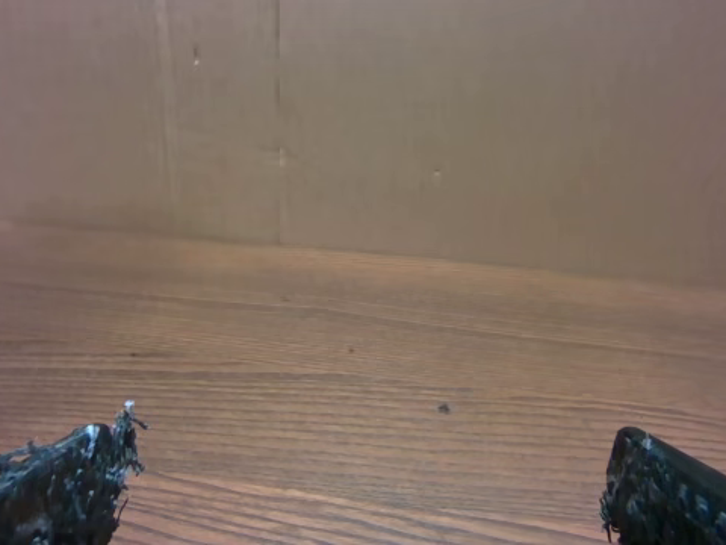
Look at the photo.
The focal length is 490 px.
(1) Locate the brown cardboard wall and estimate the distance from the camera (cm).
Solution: (499, 123), 55.2 cm
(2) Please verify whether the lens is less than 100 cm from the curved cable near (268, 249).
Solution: I can't find the curved cable in this picture.
